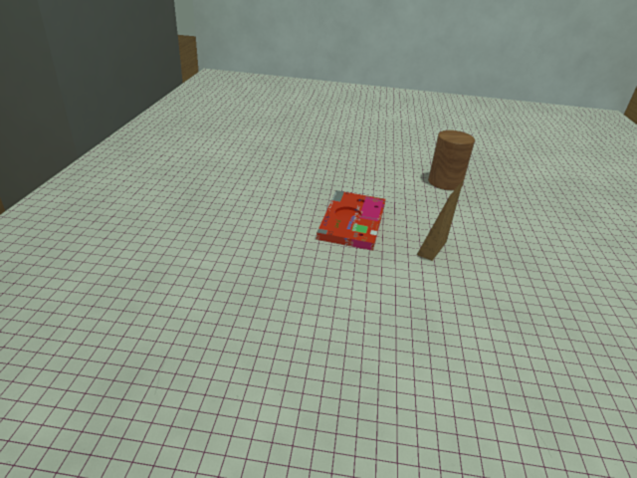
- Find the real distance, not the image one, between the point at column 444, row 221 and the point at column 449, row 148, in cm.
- 15 cm
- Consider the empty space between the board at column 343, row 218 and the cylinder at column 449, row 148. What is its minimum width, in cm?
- 9 cm
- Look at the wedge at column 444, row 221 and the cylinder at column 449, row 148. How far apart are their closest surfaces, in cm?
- 11 cm
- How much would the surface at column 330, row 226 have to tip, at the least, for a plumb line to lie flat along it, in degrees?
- 90 deg
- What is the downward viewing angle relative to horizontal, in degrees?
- 34 deg
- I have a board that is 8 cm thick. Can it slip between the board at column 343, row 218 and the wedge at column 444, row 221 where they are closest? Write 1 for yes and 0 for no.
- 0
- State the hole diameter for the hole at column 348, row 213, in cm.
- 3 cm
